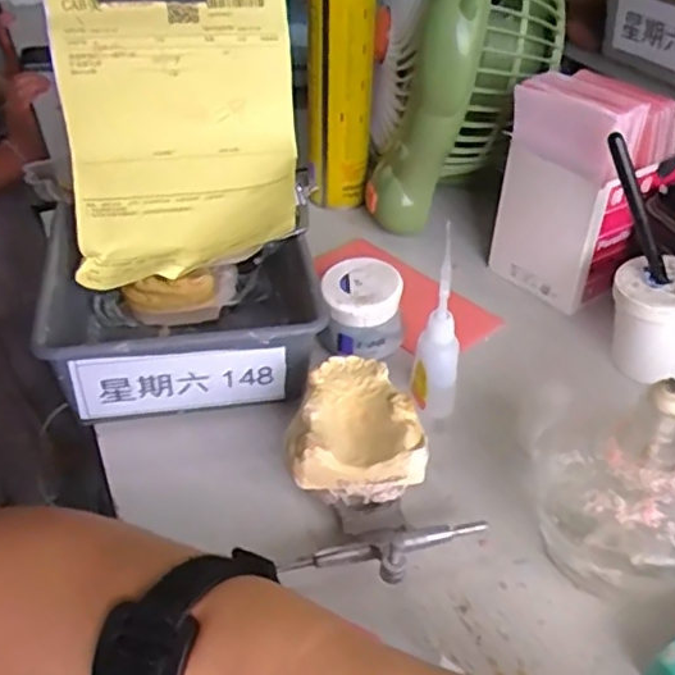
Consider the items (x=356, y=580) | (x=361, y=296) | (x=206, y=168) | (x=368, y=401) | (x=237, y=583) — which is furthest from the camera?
(x=206, y=168)

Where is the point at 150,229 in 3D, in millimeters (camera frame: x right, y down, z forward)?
(-124, -71, 485)

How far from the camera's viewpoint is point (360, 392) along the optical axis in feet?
1.261

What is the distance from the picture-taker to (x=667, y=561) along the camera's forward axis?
0.300 meters

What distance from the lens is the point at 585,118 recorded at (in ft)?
1.477

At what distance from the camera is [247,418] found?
431mm

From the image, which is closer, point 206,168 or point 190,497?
point 190,497

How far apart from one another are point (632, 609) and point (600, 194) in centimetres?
26.1

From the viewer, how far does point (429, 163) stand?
1.865 ft

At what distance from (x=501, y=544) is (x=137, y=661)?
7.48 inches

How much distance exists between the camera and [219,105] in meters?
0.511

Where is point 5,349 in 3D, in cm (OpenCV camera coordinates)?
(-39.9, 1.4, 88.9)

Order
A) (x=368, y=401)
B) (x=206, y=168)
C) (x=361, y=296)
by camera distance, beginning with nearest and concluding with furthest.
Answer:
(x=368, y=401) < (x=361, y=296) < (x=206, y=168)

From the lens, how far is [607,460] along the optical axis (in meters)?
0.317

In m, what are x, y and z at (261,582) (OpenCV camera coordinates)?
(-0.027, 0.088, 0.262)

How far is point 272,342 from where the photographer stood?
1.318ft

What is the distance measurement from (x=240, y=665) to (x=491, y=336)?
1.054 ft

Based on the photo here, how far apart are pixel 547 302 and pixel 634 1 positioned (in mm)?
234

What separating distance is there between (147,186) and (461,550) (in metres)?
0.310

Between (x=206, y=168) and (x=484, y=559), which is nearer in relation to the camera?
(x=484, y=559)

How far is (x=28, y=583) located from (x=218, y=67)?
0.360 metres

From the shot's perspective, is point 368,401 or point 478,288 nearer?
point 368,401

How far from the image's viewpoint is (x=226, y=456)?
41.8 centimetres
